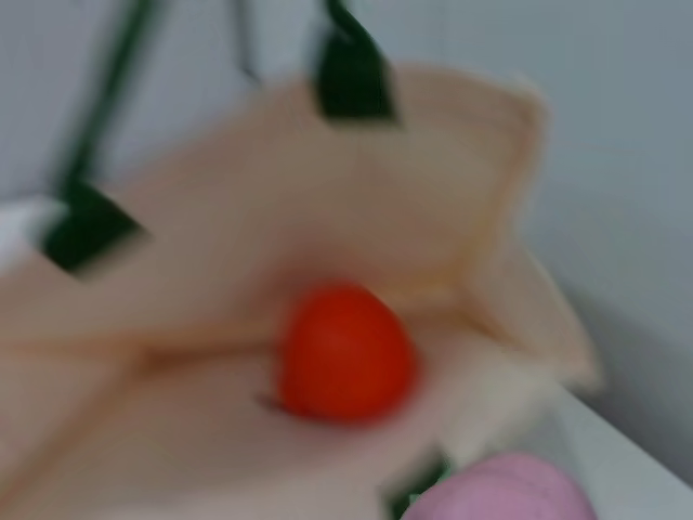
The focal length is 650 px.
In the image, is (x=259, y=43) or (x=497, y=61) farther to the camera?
(x=259, y=43)

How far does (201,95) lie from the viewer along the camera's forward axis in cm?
80.0

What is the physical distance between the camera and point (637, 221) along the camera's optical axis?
407mm

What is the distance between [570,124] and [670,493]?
0.229m

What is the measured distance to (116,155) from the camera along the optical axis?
0.773 m

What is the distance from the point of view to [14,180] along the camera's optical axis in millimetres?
708

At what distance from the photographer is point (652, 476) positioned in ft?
1.151

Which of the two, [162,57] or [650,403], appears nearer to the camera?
[650,403]

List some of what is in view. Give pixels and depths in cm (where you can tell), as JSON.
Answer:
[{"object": "orange", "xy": [344, 351], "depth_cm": 35.7}, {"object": "open white handbag", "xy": [455, 217]}, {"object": "peach", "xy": [504, 491]}]

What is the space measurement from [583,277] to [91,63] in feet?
1.815

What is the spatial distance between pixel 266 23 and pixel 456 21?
0.313m

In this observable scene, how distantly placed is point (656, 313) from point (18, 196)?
63.4cm

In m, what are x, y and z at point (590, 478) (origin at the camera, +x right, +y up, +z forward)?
(0.123, -0.113, 0.345)

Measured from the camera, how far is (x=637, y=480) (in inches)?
13.51

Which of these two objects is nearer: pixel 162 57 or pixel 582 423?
pixel 582 423

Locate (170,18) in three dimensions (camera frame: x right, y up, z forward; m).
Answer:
(-0.205, 0.272, 0.741)

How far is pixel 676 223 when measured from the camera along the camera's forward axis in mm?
383

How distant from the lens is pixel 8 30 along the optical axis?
65.3cm
